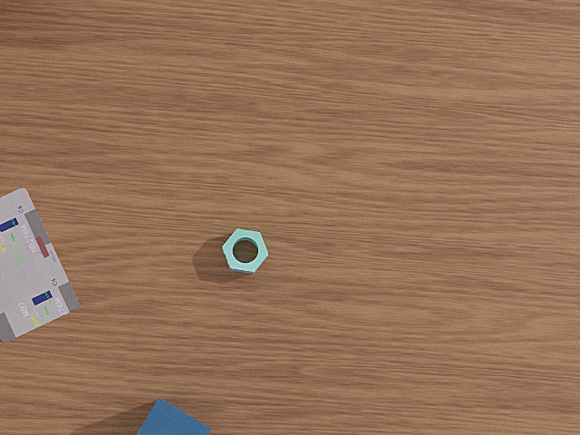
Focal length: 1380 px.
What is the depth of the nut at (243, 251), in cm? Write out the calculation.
True span ≈ 3.0 cm
Edge pixels: (230, 269), (260, 232)
Apparent span = √((260 − 230)² + (269 − 232)²) = 48 px
Distance = focal length × true span / apparent span = 1380 × 3.0 / 48 = 86.2 cm
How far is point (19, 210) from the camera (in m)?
0.882
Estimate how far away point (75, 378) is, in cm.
87.0
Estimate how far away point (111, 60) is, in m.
0.900
